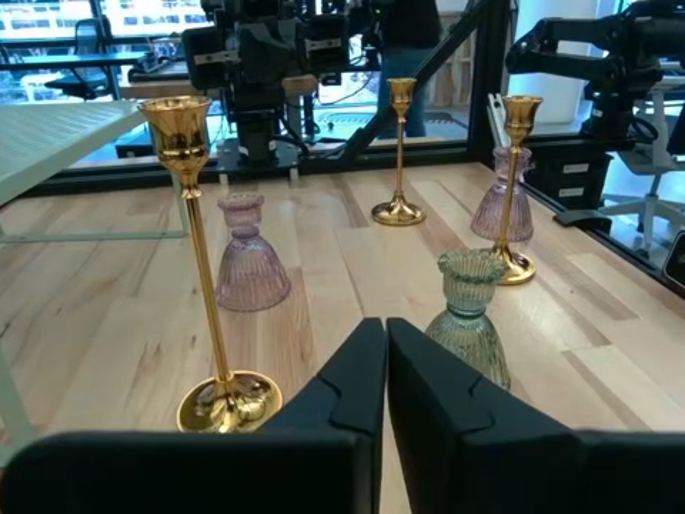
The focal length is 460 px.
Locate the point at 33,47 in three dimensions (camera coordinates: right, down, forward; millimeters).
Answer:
(-2575, -1742, 3834)

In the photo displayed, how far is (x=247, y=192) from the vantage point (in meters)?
0.687

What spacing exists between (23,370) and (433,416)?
1.255 feet

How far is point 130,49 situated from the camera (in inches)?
157.87

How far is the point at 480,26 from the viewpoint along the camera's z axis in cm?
68.3

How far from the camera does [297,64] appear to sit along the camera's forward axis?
0.558 m

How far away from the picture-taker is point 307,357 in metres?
0.348

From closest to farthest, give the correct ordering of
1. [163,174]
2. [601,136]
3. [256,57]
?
[256,57]
[163,174]
[601,136]

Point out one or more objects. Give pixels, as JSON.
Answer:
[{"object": "gold holder", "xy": [206, 257]}]

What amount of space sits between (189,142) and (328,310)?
224 millimetres

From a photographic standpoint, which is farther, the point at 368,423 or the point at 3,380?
the point at 3,380

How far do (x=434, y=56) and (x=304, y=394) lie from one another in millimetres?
713

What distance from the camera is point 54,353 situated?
0.363 meters

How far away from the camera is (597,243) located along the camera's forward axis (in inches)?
19.70

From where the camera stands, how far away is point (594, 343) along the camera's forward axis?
352mm

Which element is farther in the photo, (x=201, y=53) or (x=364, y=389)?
(x=201, y=53)

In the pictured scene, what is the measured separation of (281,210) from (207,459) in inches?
23.32

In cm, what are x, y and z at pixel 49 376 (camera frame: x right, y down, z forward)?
(-21.7, 8.8, 33.9)
